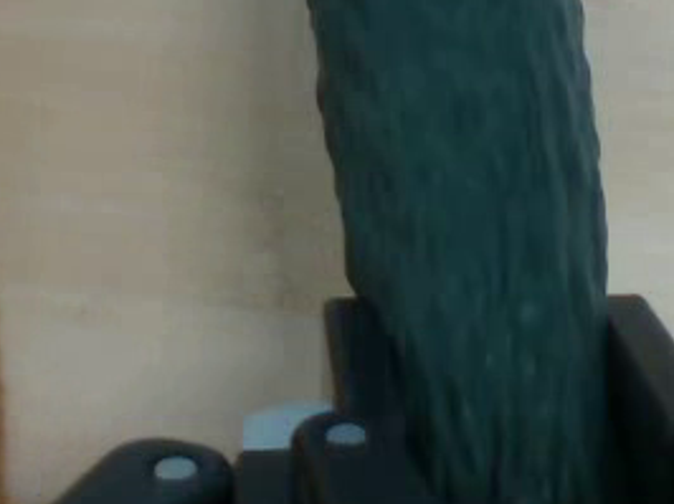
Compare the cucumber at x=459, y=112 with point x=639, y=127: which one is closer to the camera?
The cucumber at x=459, y=112.
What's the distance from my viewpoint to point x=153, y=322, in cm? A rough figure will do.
28 centimeters.
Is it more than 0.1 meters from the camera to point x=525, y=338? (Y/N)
Y.
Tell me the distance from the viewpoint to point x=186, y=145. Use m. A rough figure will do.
0.29 meters.
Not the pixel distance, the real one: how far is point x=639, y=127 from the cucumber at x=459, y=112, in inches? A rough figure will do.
4 inches.
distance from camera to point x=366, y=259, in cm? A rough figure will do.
18 centimeters.
